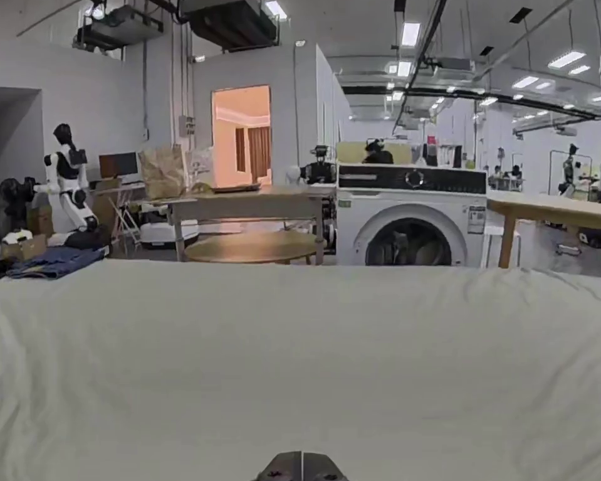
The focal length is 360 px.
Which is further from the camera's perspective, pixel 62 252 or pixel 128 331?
pixel 62 252

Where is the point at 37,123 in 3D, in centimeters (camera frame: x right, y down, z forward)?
(-361.1, -179.2, 398.4)

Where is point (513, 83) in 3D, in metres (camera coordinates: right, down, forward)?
(4.866, -3.838, 6.945)

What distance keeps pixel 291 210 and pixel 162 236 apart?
8.813ft

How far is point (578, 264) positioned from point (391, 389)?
13.180ft

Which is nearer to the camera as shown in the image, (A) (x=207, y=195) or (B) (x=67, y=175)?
(A) (x=207, y=195)

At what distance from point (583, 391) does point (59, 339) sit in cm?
82.6

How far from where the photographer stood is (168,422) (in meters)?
0.34

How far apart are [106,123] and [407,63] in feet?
21.35

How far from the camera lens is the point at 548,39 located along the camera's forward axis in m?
5.86

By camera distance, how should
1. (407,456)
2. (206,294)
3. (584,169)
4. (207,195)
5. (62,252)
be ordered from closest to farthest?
(407,456)
(206,294)
(62,252)
(207,195)
(584,169)

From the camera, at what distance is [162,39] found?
5.50 meters

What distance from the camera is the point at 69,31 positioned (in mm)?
4516

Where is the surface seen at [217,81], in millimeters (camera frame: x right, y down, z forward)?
(-1517, -2983, 6179)

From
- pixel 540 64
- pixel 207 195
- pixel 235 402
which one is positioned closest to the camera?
pixel 235 402

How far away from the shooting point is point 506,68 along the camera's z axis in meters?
6.91

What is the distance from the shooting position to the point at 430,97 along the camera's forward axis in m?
7.31

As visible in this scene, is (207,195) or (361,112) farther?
(361,112)

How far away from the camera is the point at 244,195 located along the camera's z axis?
1537mm

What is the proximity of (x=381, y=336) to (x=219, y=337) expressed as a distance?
0.857 ft

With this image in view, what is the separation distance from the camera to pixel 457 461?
0.882 feet

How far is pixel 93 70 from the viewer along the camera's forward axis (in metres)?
4.80

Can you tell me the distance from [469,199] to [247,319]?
101.6cm
